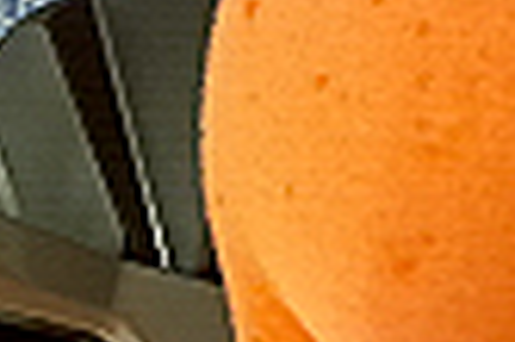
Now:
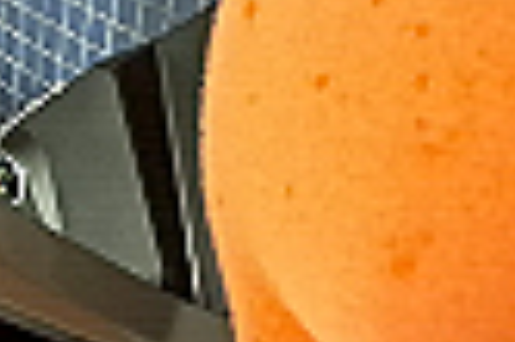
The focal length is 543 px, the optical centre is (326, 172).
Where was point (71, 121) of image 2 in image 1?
[9, 80]
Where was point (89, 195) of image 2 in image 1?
[38, 159]
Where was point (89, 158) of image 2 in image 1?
[33, 120]
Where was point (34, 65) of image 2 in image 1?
out of view
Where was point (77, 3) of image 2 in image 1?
out of view
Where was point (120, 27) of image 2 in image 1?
out of view
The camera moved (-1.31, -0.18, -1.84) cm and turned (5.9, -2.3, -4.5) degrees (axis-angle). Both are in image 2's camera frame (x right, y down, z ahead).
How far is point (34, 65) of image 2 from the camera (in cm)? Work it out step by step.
In image 1: out of view, so can't triangulate
Depth by eye ≈ 91.1 cm
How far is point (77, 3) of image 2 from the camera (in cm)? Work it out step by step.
In image 1: out of view, so can't triangulate
Depth by eye ≈ 82.4 cm
